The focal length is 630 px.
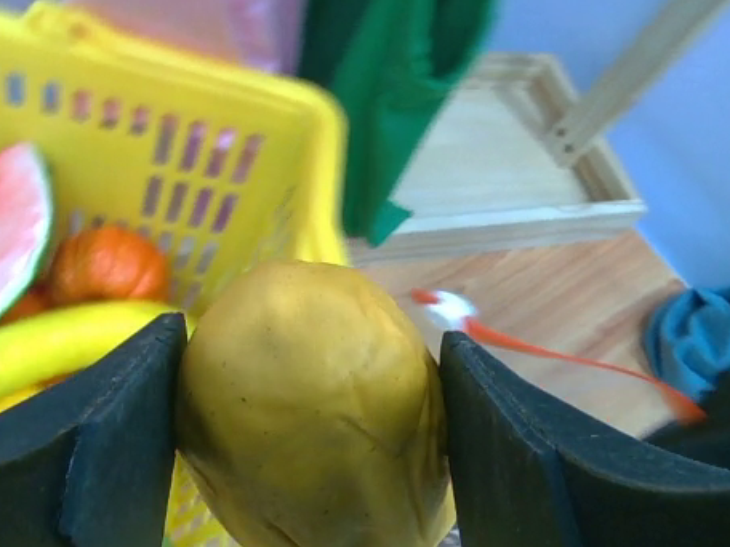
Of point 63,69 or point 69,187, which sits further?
point 69,187

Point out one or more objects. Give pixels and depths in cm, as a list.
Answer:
- banana [23,360]: 31.7 cm
- yellow-brown potato-shaped toy food [312,402]: 11.3 cm
- yellow basket [263,136]: 33.6 cm

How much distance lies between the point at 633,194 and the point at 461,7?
471mm

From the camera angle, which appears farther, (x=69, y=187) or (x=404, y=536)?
(x=69, y=187)

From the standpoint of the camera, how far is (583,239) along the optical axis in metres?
0.697

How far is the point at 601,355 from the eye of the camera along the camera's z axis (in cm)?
62.7

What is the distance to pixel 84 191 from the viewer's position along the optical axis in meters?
0.367

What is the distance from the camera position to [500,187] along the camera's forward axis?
0.695 meters

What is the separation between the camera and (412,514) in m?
0.125

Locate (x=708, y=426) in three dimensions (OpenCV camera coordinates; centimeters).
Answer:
(13.6, 6.1, 25.9)

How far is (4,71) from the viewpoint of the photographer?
11.88 inches

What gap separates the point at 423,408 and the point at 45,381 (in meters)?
0.285

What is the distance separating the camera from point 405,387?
120mm

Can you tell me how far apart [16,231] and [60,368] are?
0.079 m

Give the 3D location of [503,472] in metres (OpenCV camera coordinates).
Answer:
(0.022, 0.031, 0.101)

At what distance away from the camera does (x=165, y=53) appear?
30.3cm

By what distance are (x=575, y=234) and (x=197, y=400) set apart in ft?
2.021

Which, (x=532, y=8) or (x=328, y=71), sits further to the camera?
(x=532, y=8)
